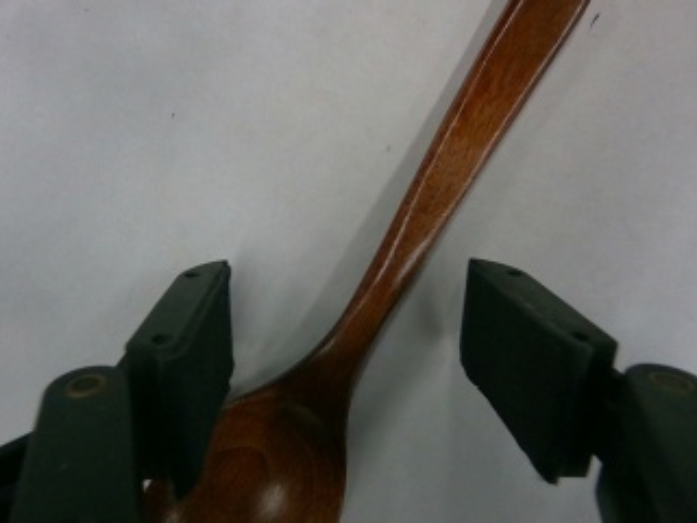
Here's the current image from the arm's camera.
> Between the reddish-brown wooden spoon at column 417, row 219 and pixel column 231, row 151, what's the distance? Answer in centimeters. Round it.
approx. 5cm
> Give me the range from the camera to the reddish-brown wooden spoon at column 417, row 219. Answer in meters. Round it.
approx. 0.11m
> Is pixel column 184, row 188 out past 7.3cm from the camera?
yes
